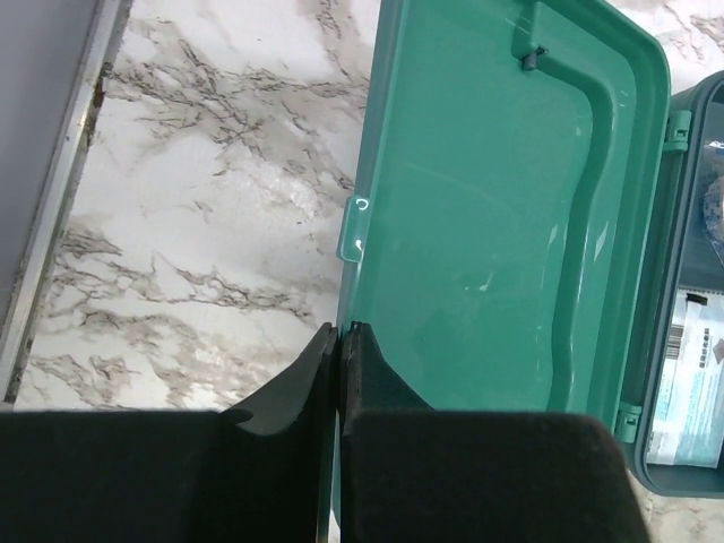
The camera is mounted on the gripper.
(1) How far away does pixel (592,224) sit from the point where this was shot? A rough figure will do.
Solution: ~22 cm
(2) Give an estimate of the distance between pixel (41,363) and pixel (549,354). A rough figure will do.
Solution: ~34 cm
(3) distance from pixel (592,224) to pixel (46,387)? A rough figure will do.
Solution: ~37 cm
(4) How far does pixel (46,387) lie from the point of view of this shot? A rough figure will do.
Solution: ~32 cm
(5) Camera distance of pixel (283,115)? A rough figure will do.
Solution: ~32 cm
